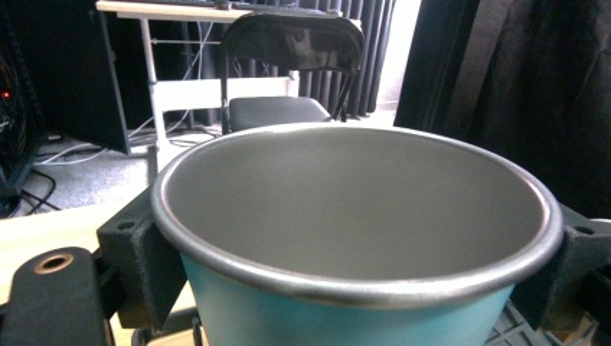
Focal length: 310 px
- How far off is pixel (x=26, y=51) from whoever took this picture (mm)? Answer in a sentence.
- In camera coordinates, pixel (x=26, y=51) has a depth of 1419 mm.
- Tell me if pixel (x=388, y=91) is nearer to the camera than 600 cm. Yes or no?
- Yes
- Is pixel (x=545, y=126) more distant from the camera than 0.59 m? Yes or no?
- Yes
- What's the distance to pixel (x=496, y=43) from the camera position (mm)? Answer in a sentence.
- From the viewpoint of this photo, pixel (x=496, y=43) is 1225 mm away.
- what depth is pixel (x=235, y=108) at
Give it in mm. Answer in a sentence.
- From where the picture was taken, pixel (x=235, y=108) is about 1118 mm away.
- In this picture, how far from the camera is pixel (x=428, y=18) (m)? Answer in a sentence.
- Along the camera's viewing axis, pixel (x=428, y=18) is 1.184 m out.
